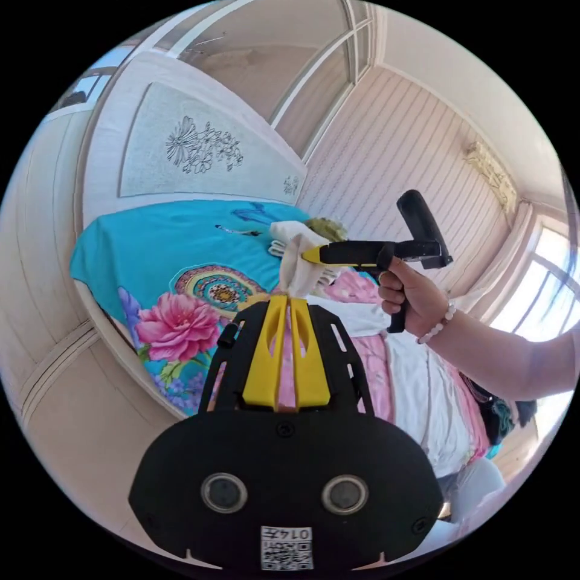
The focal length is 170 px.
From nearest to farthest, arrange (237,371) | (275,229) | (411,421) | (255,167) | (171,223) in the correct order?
(237,371)
(411,421)
(171,223)
(275,229)
(255,167)

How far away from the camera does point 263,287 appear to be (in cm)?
41.9

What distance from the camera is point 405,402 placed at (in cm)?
32.7

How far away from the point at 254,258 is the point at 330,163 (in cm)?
157.9

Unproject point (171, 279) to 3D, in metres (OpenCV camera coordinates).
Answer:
(-0.235, -0.031, 0.282)

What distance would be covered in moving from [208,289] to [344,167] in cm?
175.4

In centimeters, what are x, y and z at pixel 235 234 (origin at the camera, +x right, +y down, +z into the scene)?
(-19.6, -20.8, 54.6)

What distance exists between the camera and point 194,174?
1.590ft

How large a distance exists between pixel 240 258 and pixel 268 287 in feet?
0.396

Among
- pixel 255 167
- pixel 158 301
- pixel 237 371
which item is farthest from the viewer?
pixel 255 167

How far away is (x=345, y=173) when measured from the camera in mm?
1381

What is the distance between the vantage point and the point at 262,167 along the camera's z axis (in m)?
0.829

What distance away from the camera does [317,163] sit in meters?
1.425

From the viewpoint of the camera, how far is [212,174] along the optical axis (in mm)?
563

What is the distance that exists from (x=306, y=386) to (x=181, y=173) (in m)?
0.714

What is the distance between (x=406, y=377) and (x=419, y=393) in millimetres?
75

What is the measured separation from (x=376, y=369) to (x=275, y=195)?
4.266 ft

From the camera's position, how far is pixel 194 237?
413 millimetres

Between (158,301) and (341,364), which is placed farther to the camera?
(158,301)

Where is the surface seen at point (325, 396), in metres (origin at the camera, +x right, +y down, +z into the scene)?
(0.013, 0.041, 0.061)

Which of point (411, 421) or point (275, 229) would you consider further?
point (275, 229)

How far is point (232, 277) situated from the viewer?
38.3 cm

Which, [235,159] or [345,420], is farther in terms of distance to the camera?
[235,159]
